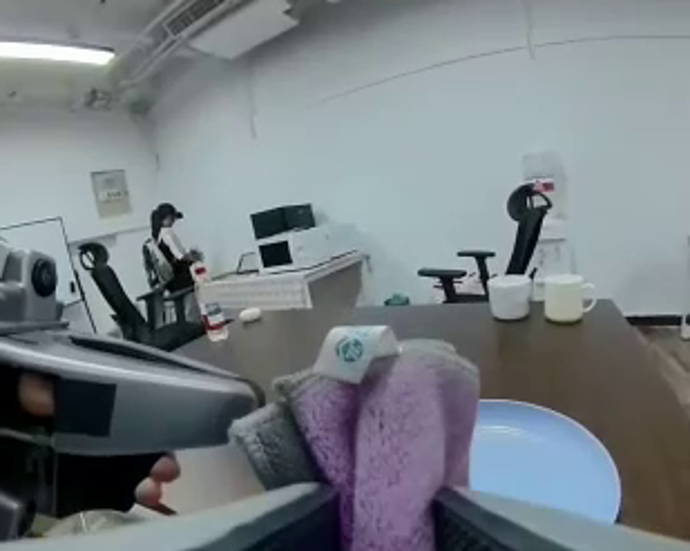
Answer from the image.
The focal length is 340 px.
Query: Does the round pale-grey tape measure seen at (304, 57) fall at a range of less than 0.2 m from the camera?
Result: This photo doesn't show any round pale-grey tape measure.
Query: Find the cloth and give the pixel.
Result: (376, 538)
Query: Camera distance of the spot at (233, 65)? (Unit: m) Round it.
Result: 3.6 m
